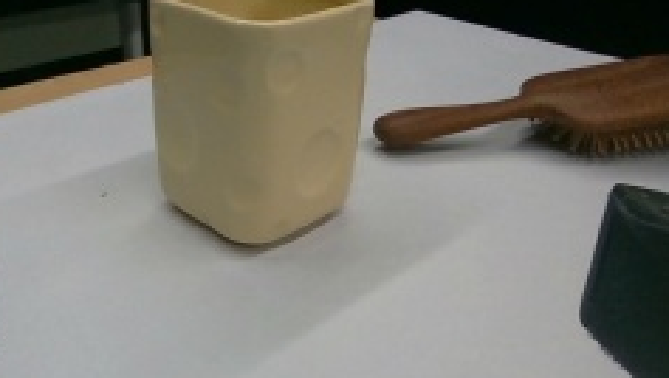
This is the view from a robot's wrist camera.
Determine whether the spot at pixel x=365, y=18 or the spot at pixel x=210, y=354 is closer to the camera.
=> spot at pixel x=210, y=354
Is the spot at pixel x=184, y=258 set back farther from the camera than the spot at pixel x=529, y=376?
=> Yes.
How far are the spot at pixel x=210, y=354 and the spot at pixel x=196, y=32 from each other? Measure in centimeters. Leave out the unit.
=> 13
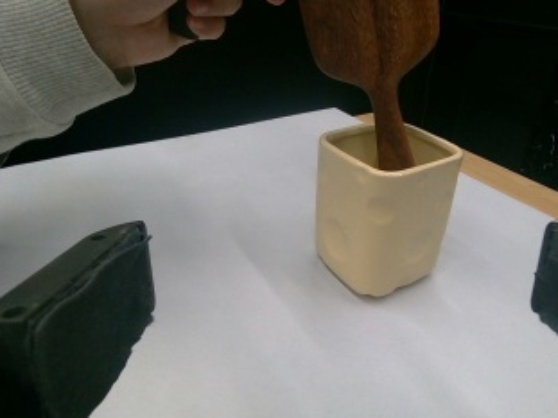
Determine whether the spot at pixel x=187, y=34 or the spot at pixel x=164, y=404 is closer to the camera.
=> spot at pixel x=164, y=404
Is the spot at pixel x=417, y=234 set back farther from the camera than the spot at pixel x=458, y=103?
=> No.
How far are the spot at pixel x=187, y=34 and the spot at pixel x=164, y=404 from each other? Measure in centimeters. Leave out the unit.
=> 24
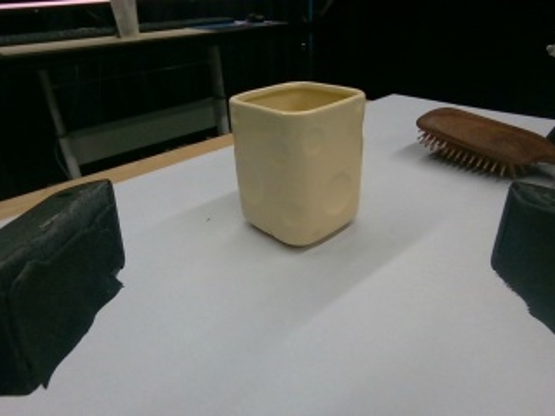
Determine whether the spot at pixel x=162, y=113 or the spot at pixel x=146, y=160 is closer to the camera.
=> spot at pixel x=146, y=160
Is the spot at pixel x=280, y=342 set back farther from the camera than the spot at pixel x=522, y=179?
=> No.
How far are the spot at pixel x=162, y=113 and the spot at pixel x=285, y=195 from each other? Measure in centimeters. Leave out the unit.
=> 164
